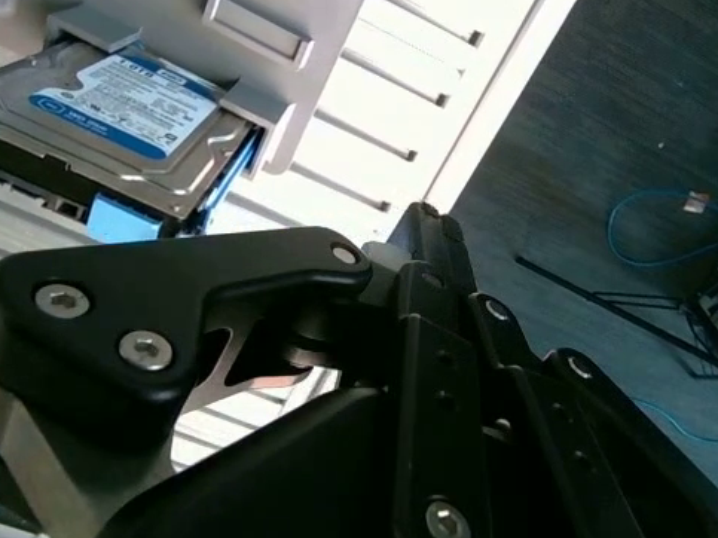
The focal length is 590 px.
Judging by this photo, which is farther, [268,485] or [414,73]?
[414,73]

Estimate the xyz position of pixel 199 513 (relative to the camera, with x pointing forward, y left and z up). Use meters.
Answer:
(0.062, 0.017, -0.026)

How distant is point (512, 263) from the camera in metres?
1.38

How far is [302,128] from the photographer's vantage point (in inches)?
14.46

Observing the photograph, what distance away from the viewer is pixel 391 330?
0.11 meters

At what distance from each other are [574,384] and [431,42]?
0.28 metres

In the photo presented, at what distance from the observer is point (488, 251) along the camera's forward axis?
4.480 ft

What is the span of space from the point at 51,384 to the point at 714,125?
1.37 meters

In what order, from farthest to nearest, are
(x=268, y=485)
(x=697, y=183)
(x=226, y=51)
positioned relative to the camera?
(x=697, y=183), (x=226, y=51), (x=268, y=485)

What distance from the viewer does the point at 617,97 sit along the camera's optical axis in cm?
116.0

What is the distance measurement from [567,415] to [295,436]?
43mm

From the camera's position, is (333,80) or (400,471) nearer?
(400,471)

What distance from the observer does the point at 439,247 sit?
0.473ft

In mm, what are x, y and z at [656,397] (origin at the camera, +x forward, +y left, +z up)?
(1557, -811, -351)

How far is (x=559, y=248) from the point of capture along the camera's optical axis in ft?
4.42

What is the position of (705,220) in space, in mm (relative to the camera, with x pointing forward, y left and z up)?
(1277, -775, 108)

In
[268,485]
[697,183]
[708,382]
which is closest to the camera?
[268,485]

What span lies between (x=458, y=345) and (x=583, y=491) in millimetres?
31

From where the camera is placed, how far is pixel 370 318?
0.11 meters

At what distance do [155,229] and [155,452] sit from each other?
0.17m

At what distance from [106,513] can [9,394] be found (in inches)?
0.88

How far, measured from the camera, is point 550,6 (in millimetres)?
325

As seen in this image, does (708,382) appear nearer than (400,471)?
No
